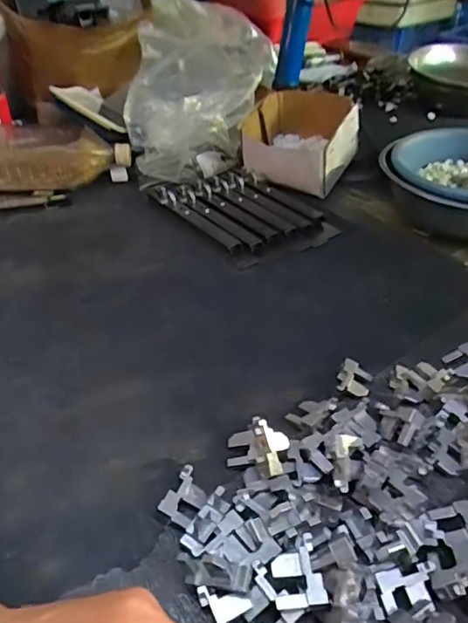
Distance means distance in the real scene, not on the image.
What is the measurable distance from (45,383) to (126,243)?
22.9cm

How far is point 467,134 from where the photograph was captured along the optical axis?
68.7 cm

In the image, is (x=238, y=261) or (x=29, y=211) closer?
(x=238, y=261)

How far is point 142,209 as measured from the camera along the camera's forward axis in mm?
640

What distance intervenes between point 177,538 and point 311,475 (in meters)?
0.098

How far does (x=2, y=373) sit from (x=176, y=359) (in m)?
0.139

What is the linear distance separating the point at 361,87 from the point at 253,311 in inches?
28.47

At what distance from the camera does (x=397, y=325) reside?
471 mm

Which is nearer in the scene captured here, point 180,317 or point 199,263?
point 180,317

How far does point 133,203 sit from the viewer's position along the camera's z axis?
2.141ft

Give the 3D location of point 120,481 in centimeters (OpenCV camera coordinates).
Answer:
(-7.7, 11.5, 33.9)

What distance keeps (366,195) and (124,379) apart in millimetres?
454

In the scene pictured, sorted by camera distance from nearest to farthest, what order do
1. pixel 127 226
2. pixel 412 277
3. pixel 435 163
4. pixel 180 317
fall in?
pixel 180 317
pixel 412 277
pixel 127 226
pixel 435 163

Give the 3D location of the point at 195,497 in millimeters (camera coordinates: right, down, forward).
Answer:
(-25, 122, 326)

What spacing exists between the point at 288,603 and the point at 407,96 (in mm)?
943

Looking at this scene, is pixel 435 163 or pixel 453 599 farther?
pixel 435 163

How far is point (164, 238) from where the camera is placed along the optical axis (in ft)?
1.903

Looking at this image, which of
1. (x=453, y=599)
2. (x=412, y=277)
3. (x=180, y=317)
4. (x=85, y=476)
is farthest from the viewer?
(x=412, y=277)

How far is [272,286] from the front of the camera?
0.489 metres

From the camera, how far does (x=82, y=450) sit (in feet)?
1.164

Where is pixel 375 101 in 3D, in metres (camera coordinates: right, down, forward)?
(0.265, -0.392, 0.932)

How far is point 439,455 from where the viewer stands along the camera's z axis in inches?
13.85

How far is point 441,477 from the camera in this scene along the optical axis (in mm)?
348
